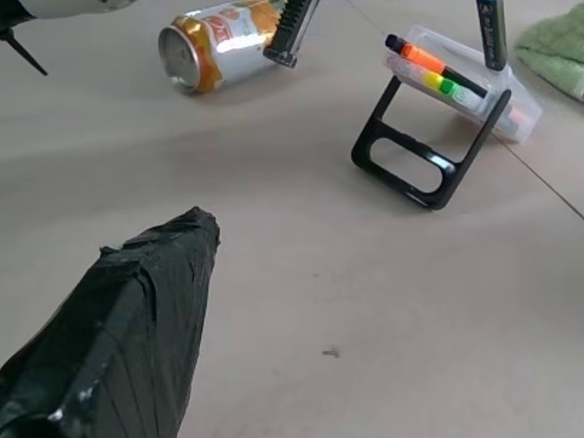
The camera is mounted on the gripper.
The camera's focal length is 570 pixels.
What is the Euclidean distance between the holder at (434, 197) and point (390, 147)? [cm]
7 cm.
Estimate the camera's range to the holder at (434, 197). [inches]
13 in.
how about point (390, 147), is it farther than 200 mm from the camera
Yes.
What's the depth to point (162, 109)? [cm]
42 cm.
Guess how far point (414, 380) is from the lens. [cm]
26 cm.
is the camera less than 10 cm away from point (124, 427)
Yes.
